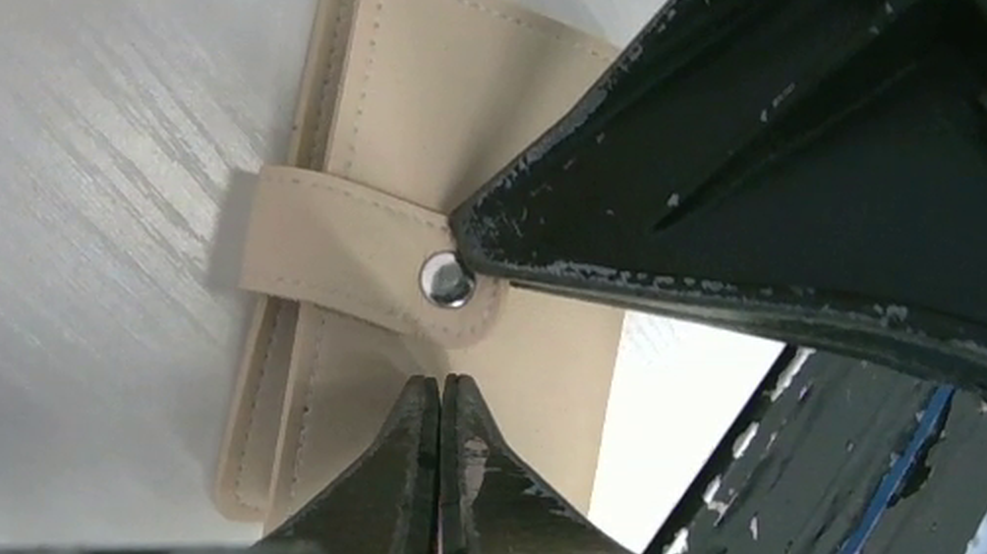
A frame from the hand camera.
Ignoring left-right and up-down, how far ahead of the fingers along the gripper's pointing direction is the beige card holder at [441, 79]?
1.7 in
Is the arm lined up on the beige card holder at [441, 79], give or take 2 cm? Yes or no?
No
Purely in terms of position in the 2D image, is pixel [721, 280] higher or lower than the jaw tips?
Higher
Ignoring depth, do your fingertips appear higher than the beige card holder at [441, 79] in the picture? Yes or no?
No
